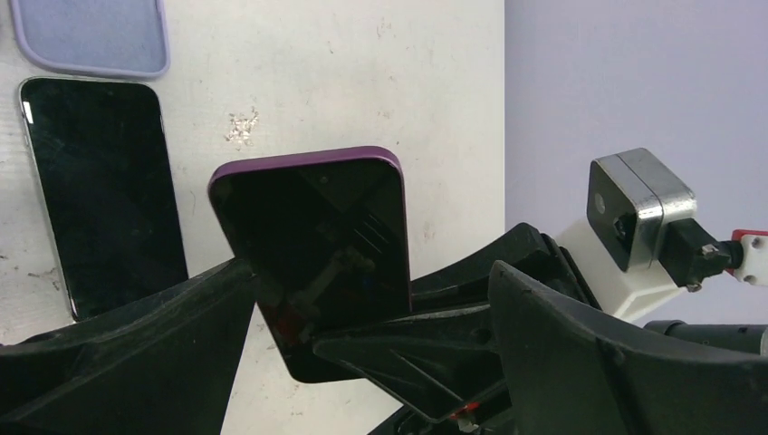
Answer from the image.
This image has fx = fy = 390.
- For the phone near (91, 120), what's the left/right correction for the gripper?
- left by 16.9 centimeters
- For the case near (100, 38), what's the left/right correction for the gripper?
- left by 16.8 centimeters
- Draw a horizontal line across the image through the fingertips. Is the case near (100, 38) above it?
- yes
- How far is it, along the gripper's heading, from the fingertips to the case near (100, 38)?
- approximately 15.2 centimeters
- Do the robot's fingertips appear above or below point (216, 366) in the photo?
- above
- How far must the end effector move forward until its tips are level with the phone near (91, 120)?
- approximately 10.9 centimeters
